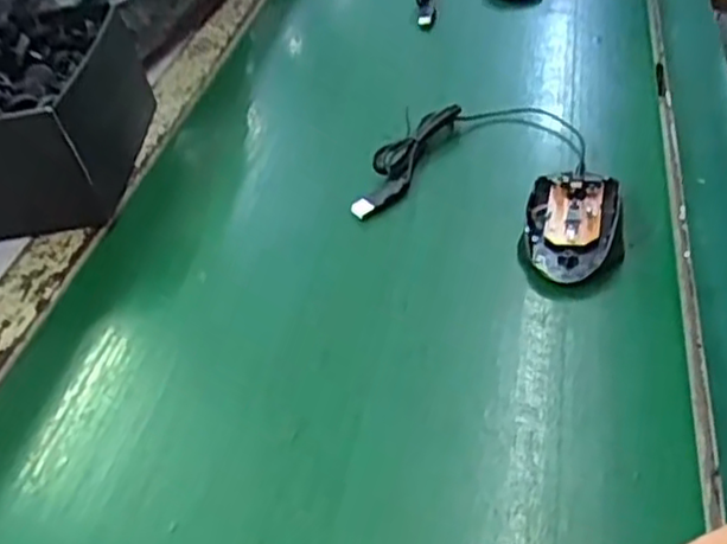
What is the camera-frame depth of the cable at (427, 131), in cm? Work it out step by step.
Opposite edges: (353, 202), (586, 151)
Physical size parallel to the image plane ~ 18.2 cm
Size in pixels = sqrt((586 - 353)**2 + (202 - 151)**2) = 239 px
Focal length ~ 800 px
Distance = focal length * physical size / size in pixels = 800 * 18.2 / 239 = 60.9 cm
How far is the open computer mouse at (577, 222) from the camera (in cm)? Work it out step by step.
Opposite edges: (571, 172), (571, 285)
Physical size parallel to the image plane ~ 7.6 cm
Size in pixels = 285 - 172 = 113 px
Distance = focal length * physical size / size in pixels = 800 * 7.6 / 113 = 53.8 cm
